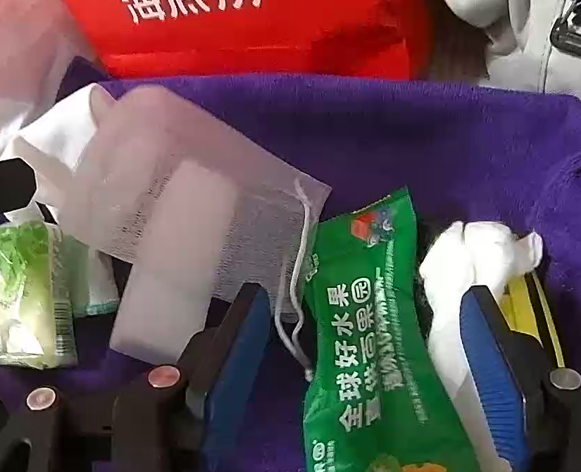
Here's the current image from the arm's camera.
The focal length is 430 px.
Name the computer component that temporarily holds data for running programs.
RAM

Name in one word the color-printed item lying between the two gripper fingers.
Packet

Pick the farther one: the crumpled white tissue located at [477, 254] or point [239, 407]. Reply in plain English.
In this photo, of the crumpled white tissue located at [477, 254] and point [239, 407], the more distant one is the crumpled white tissue located at [477, 254].

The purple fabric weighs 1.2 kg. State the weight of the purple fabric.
1.2 kg

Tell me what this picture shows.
A gripper reaches over a purple cloth-lined container holding a mesh pouch, packets with printed wrappers and some white crumpled material.

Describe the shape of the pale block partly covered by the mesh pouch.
It is a long rectangular block.

